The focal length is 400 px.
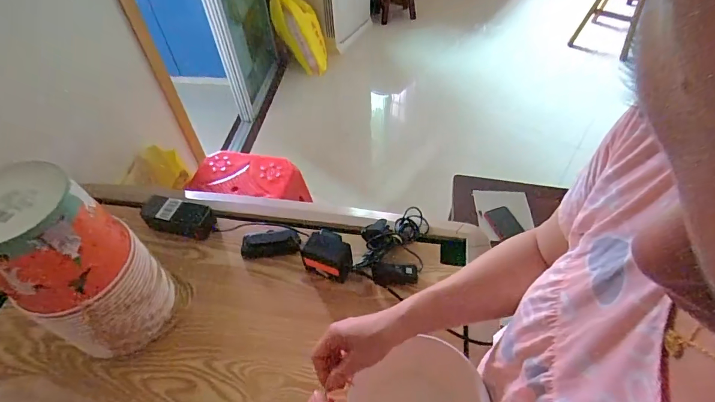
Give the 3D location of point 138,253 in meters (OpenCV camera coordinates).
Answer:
(-0.334, 0.080, 0.606)

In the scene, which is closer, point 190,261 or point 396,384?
point 396,384

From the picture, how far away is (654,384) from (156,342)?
0.66 m

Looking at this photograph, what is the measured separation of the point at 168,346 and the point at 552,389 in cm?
57.3

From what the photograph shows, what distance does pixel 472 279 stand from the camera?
1.567ft

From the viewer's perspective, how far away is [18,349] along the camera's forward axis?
650 mm

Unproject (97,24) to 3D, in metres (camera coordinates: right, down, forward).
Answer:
(-0.736, -0.500, 1.127)

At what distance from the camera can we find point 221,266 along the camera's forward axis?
0.74 meters

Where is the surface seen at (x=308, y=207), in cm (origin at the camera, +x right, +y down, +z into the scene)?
(-10.1, 1.4, 82.1)

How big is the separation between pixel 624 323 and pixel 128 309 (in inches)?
23.89

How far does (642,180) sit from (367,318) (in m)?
0.31

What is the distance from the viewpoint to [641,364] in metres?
0.25

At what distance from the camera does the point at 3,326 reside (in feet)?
2.21

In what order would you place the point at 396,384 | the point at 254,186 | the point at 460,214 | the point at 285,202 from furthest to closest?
the point at 460,214 → the point at 254,186 → the point at 285,202 → the point at 396,384

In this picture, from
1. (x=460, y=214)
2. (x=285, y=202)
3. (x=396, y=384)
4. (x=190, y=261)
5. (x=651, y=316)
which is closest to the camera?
(x=651, y=316)

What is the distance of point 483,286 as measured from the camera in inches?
18.69

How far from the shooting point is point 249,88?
8.050 feet

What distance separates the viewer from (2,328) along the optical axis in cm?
67.2

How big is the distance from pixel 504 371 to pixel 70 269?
52.1 centimetres

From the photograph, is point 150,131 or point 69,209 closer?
point 69,209

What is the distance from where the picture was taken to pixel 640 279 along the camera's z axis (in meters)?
0.26

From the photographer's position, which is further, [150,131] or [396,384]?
[150,131]

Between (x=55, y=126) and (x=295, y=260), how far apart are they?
1040mm
